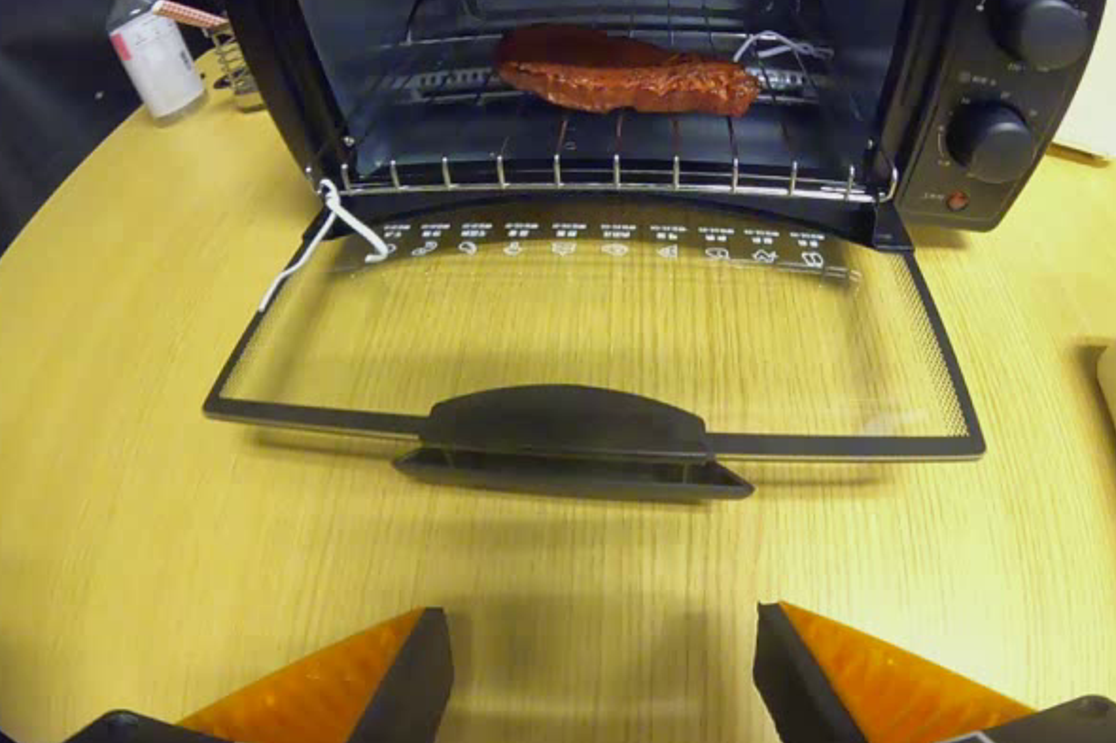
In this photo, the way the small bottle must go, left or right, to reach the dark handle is right.
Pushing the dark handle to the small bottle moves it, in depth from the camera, farther
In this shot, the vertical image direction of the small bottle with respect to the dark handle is up.
